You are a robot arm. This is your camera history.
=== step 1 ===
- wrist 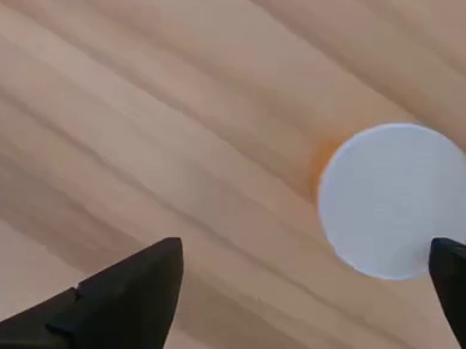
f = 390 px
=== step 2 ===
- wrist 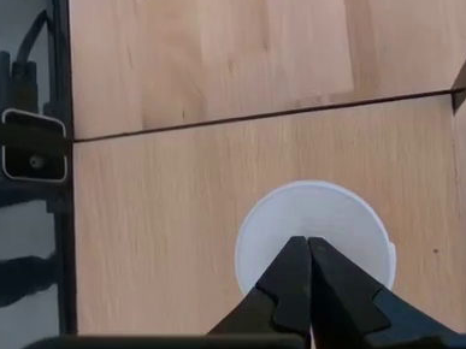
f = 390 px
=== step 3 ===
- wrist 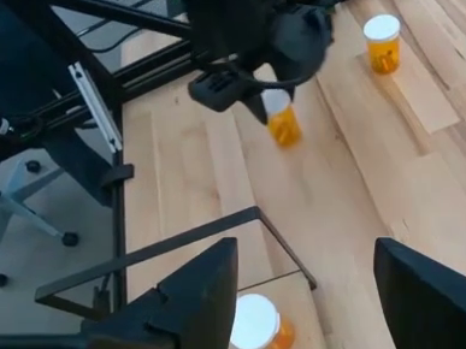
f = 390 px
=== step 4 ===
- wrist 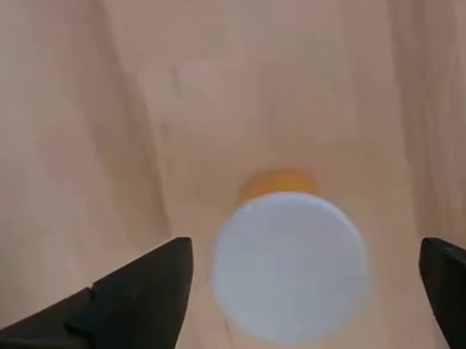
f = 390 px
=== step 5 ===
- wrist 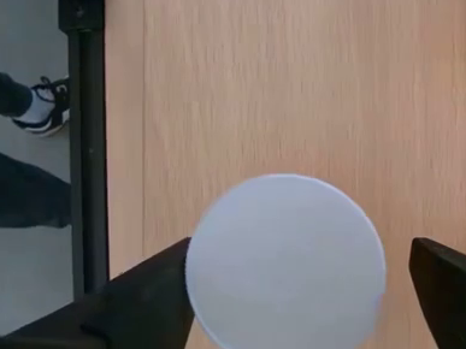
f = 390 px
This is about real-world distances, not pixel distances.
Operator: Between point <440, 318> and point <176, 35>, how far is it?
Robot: ~137 mm
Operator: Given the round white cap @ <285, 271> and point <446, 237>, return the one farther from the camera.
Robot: point <446, 237>
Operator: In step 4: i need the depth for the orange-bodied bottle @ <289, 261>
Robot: ~107 mm
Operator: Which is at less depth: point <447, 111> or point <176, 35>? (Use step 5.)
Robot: point <447, 111>
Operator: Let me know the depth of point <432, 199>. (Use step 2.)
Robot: ~178 mm
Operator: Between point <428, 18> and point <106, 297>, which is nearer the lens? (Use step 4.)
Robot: point <106, 297>
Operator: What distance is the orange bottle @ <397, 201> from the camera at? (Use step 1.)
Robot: ~110 mm
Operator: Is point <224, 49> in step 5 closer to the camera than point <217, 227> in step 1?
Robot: yes
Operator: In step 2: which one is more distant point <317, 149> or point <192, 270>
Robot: point <192, 270>
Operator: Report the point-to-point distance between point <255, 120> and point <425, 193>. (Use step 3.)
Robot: ~267 mm
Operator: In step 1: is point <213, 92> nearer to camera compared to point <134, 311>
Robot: no
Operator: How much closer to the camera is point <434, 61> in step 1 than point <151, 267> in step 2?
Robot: 29 mm
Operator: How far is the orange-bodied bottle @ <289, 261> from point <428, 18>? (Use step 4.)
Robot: ~119 mm
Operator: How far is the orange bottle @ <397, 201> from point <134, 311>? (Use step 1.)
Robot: ~77 mm
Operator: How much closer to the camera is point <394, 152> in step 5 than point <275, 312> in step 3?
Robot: 169 mm
